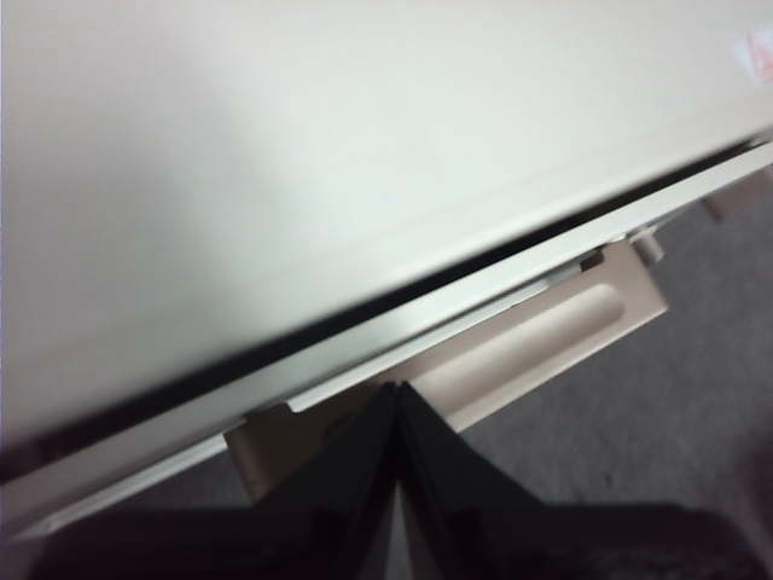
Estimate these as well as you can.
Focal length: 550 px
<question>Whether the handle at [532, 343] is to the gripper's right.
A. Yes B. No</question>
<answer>A. Yes</answer>
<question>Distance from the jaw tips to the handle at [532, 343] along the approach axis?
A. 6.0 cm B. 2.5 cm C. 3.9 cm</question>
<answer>B. 2.5 cm</answer>
